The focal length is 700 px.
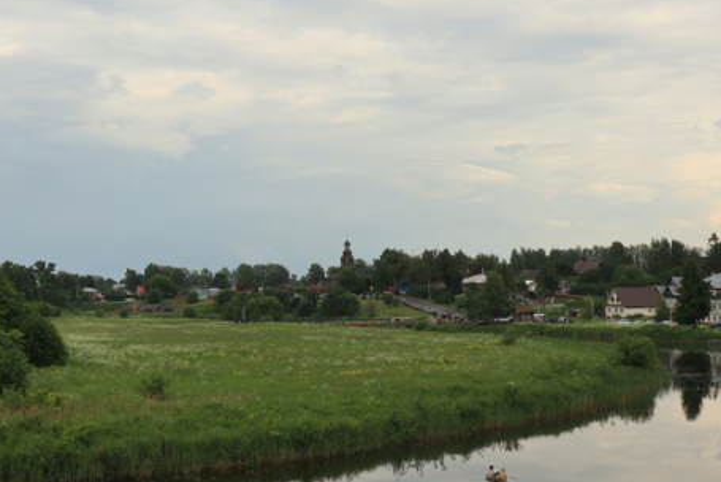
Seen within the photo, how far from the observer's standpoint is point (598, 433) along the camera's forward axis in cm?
3445

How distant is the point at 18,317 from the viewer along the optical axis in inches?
1757

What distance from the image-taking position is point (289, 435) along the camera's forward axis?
88.3 ft

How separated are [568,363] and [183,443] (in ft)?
98.1

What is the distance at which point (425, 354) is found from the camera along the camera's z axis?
5844 cm

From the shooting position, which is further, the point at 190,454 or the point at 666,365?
the point at 666,365

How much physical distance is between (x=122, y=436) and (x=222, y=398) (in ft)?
23.8

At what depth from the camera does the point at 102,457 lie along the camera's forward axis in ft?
75.3

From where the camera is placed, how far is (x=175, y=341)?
72155mm

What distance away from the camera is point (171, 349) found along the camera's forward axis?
198 ft

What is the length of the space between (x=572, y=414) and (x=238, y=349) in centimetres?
3168

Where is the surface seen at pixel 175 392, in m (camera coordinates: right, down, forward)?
(-9.17, 7.49, 33.16)

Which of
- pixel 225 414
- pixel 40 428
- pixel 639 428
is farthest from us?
pixel 639 428

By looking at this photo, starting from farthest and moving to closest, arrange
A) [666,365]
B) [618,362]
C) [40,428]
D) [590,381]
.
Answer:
[666,365] > [618,362] > [590,381] > [40,428]

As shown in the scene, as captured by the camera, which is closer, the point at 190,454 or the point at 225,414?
the point at 190,454

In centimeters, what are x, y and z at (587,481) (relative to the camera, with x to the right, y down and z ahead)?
(806, 866, 2517)

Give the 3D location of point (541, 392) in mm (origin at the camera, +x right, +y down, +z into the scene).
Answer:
(9679, 8301, 38268)

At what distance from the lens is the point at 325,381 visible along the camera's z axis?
129 ft

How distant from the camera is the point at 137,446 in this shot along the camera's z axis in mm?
23769

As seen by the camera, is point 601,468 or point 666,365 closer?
point 601,468

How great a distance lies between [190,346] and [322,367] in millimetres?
22444

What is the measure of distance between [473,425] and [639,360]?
24244 millimetres

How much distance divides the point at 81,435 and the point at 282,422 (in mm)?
8082
